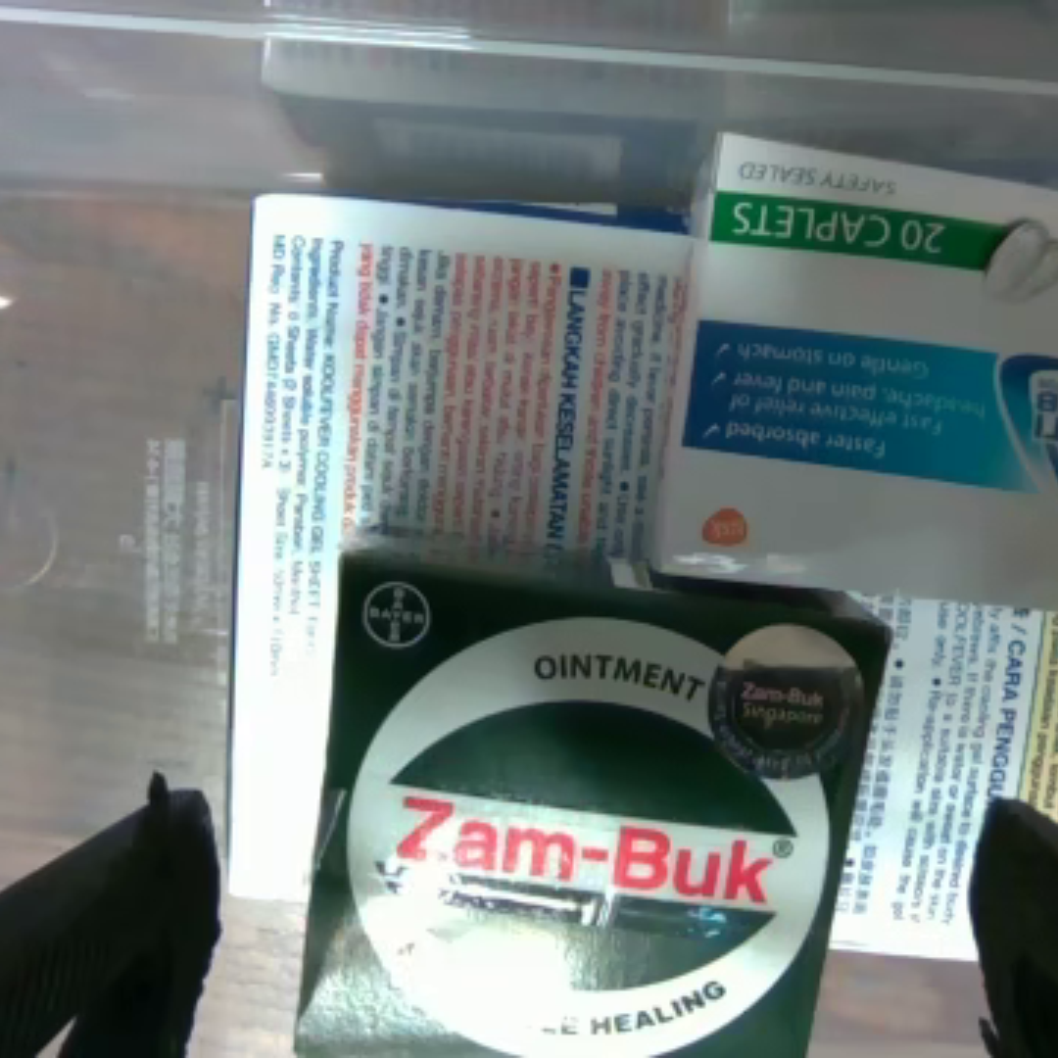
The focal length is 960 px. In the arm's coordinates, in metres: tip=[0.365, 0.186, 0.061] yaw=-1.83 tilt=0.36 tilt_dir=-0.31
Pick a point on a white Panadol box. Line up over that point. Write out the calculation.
White Panadol box: pixel (1056, 401)
Going straight down, the gripper lands at: (590, 815)
Gap right in the picture ≈ 0.051 m
Gap up in the picture ≈ 0.048 m
Picture right, in the arm's axes = (cos(yaw), sin(yaw)) = (cos(-1.83), sin(-1.83)) = (-0.256, -0.967)
Picture up, in the arm's axes = (-sin(yaw), cos(yaw)) = (0.967, -0.256)
Move = gap right * picture right + gap up * picture up = 0.051 * (-0.256, -0.967) + 0.048 * (0.967, -0.256) = (0.033, -0.062) m
Goal = tip + move = (0.365, 0.186) + (0.033, -0.062) = (0.398, 0.124) m
Length of the move = sqrt(0.033^2 + (-0.062)^2) = 0.070 m
Already lined up (within 0.02 m)? 0.070 >= 0.02, so no
